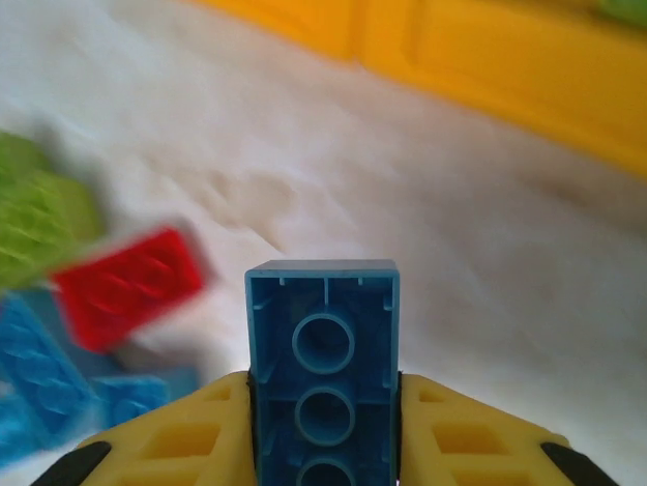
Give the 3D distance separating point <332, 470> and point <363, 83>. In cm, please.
12.8 centimeters

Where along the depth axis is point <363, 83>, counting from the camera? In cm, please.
15.3 centimeters

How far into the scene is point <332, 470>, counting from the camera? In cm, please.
8.8 centimeters

